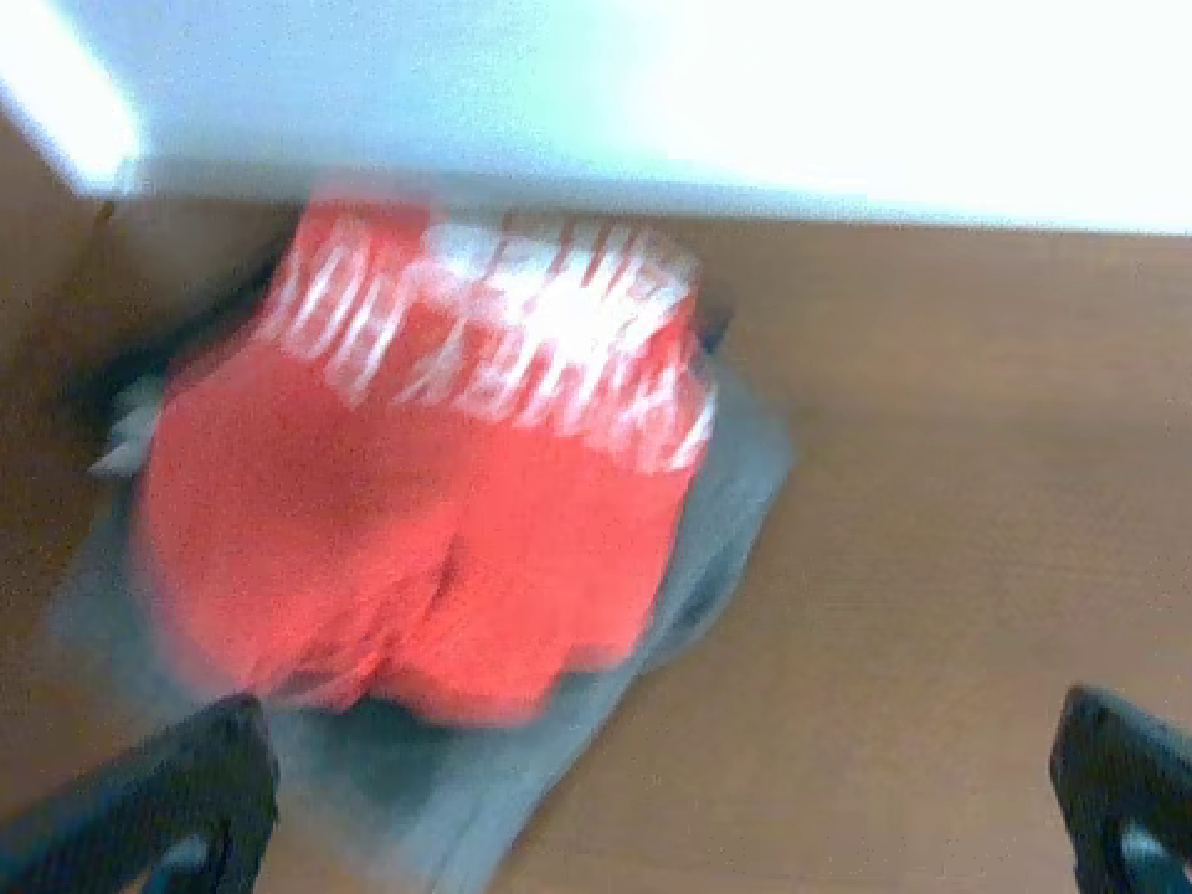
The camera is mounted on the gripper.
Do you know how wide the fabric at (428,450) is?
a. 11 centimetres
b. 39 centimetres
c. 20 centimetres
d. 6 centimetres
c. 20 centimetres
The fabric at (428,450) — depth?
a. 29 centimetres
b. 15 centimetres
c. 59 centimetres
a. 29 centimetres
